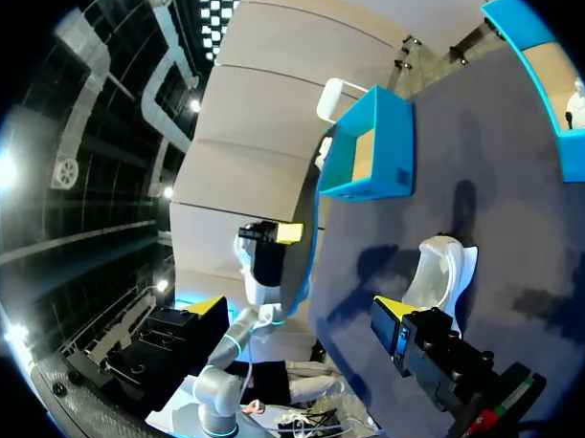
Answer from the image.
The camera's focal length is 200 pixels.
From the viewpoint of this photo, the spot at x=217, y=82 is 1.55 meters away.
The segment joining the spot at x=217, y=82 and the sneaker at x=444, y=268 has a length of 2.16 meters.
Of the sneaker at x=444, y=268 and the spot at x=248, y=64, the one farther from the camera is the spot at x=248, y=64.
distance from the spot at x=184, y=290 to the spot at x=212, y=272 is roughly 0.41 meters
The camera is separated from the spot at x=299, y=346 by 2.18 meters.
